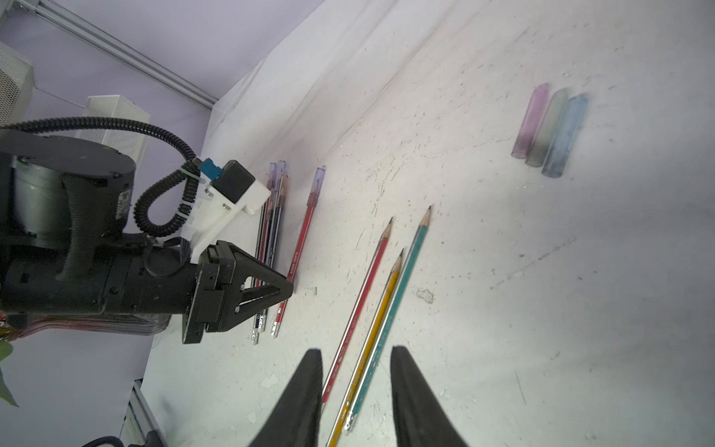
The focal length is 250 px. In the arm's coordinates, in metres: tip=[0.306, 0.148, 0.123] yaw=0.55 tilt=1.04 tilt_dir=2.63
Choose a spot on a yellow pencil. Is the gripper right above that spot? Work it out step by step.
Yellow pencil: pixel (388, 291)
Spot straight below the gripper: (456, 347)
Gap right in the picture ≈ -0.048 m
Gap up in the picture ≈ 0.038 m
Picture right, in the arm's axes = (cos(yaw), sin(yaw)) = (cos(0.55), sin(0.55)) = (0.853, 0.523)
Picture up, in the arm's axes = (-sin(yaw), cos(yaw)) = (-0.523, 0.853)
Move = gap right * picture right + gap up * picture up = -0.048 * (0.853, 0.523) + 0.038 * (-0.523, 0.853) = (-0.061, 0.007) m
Target = tip + move = (0.306, 0.148) + (-0.061, 0.007) = (0.245, 0.155) m
Distance to move = sqrt((-0.061)^2 + 0.007^2) = 0.061 m
Lined up (within 0.02 m)? 0.061 >= 0.02, so no
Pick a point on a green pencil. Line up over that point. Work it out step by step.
Green pencil: pixel (423, 227)
Spot straight below the gripper: (456, 347)
Gap right in the picture ≈ -0.012 m
Gap up in the picture ≈ 0.082 m
Picture right, in the arm's axes = (cos(yaw), sin(yaw)) = (cos(0.55), sin(0.55)) = (0.853, 0.523)
Picture up, in the arm's axes = (-sin(yaw), cos(yaw)) = (-0.523, 0.853)
Move = gap right * picture right + gap up * picture up = -0.012 * (0.853, 0.523) + 0.082 * (-0.523, 0.853) = (-0.053, 0.064) m
Target = tip + move = (0.306, 0.148) + (-0.053, 0.064) = (0.253, 0.212) m
Distance to move = sqrt((-0.053)^2 + 0.064^2) = 0.083 m
Lined up to begin with (within 0.02 m)? 0.083 >= 0.02, so no
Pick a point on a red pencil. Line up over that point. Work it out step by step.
Red pencil: pixel (388, 228)
Spot straight below the gripper: (456, 347)
Gap right in the picture ≈ -0.045 m
Gap up in the picture ≈ 0.089 m
Picture right, in the arm's axes = (cos(yaw), sin(yaw)) = (cos(0.55), sin(0.55)) = (0.853, 0.523)
Picture up, in the arm's axes = (-sin(yaw), cos(yaw)) = (-0.523, 0.853)
Move = gap right * picture right + gap up * picture up = -0.045 * (0.853, 0.523) + 0.089 * (-0.523, 0.853) = (-0.085, 0.052) m
Target = tip + move = (0.306, 0.148) + (-0.085, 0.052) = (0.221, 0.200) m
Distance to move = sqrt((-0.085)^2 + 0.052^2) = 0.100 m
Lined up to begin with (within 0.02 m)? 0.100 >= 0.02, so no
